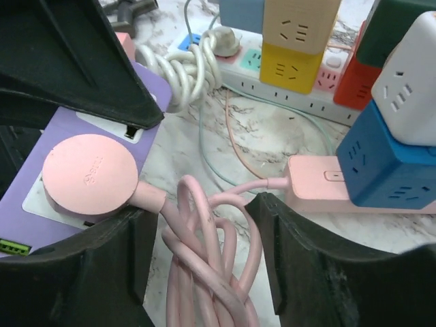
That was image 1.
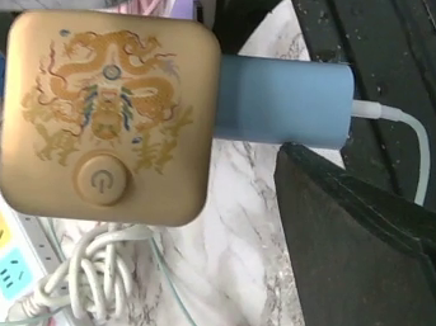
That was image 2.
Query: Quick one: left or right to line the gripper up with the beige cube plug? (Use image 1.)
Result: Right
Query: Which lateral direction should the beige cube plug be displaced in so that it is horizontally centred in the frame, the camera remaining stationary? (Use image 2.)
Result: Right
